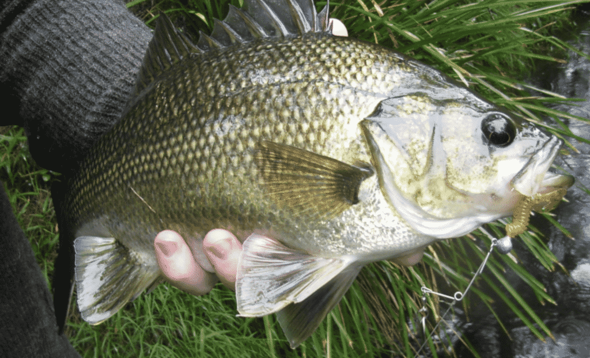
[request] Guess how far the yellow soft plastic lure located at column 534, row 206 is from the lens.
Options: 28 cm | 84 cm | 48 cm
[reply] 28 cm
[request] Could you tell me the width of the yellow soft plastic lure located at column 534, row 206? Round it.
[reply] 1 cm
